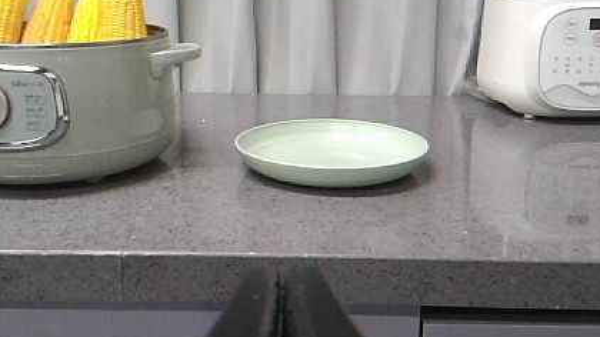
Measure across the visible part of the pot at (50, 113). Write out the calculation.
Physical size ≈ 12.1 cm
Endpoints: (50, 44), (50, 182)
Size in pixels = 182 − 44 = 138 px
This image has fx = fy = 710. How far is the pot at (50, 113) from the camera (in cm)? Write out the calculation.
Depth = focal length × physical size / size in pixels = 710 × 12.1 / 138 = 62.3 cm
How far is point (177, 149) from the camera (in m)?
0.79
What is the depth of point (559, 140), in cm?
85.0
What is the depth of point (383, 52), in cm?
112.1
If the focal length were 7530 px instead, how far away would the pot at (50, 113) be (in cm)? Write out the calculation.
Depth = focal length × physical size / size in pixels = 7530 × 12.1 / 138 = 660.2 cm
